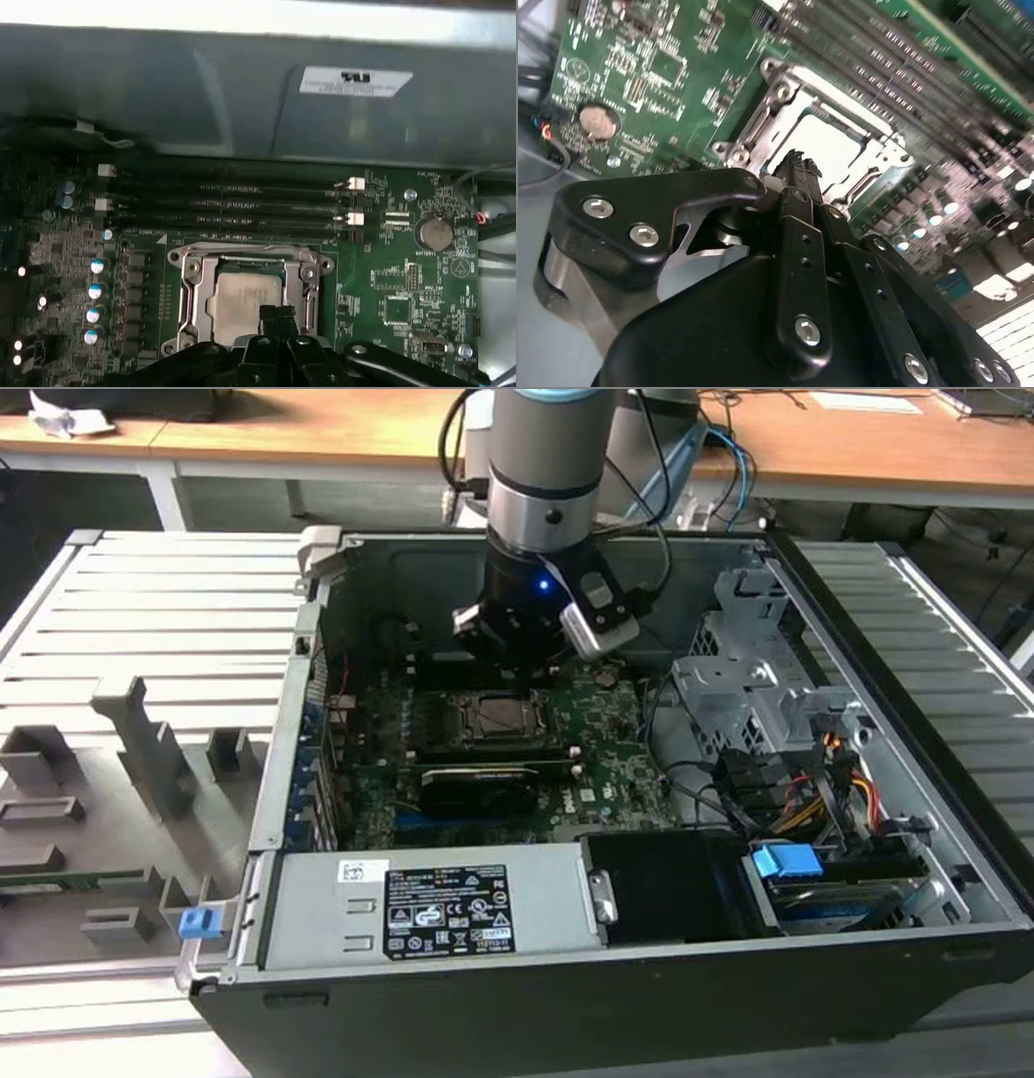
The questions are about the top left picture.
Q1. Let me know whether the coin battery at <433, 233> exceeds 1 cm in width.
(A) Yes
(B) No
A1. A

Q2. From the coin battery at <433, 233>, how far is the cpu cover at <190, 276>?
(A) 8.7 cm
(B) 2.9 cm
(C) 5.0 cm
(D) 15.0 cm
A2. D

